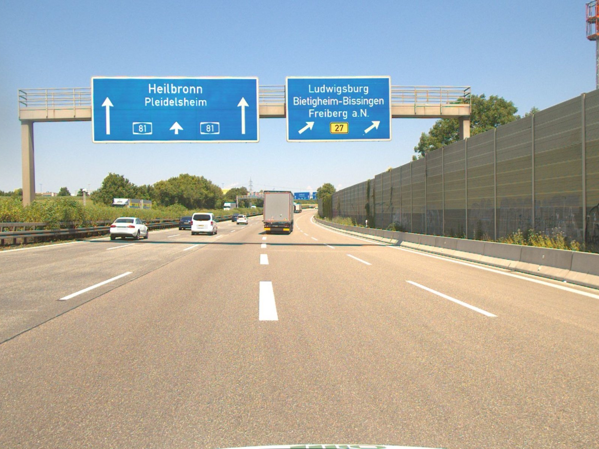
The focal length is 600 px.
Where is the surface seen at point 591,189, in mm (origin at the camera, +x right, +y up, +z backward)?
(9493, 1077, -19552)

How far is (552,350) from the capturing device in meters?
7.34

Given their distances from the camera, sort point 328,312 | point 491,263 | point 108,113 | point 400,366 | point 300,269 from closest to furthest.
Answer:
1. point 400,366
2. point 328,312
3. point 300,269
4. point 491,263
5. point 108,113

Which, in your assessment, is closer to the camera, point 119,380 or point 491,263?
point 119,380

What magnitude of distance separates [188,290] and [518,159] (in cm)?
1741

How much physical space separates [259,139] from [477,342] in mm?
27089

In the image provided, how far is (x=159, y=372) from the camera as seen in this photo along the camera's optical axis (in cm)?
608

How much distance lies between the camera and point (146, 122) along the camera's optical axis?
33819 millimetres

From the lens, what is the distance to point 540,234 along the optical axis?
2305 cm

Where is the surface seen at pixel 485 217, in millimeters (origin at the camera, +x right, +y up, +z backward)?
(9038, 333, -29254)

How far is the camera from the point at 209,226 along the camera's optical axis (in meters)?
50.4

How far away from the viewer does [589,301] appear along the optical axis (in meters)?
12.2

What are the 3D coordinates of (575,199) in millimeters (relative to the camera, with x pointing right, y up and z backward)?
(9460, 819, -20643)

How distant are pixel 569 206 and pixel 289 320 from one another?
1531 cm

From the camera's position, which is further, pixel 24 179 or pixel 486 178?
pixel 24 179

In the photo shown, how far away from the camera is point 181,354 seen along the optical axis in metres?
6.93

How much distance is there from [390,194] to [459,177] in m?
19.0

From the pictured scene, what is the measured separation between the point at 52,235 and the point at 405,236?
21.2 meters

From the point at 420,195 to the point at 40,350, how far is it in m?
36.4

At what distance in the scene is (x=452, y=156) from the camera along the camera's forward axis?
3417 centimetres

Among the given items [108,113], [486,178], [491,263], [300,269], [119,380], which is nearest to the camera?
[119,380]

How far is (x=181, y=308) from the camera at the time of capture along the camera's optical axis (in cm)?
1041

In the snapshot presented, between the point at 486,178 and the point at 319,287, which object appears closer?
the point at 319,287
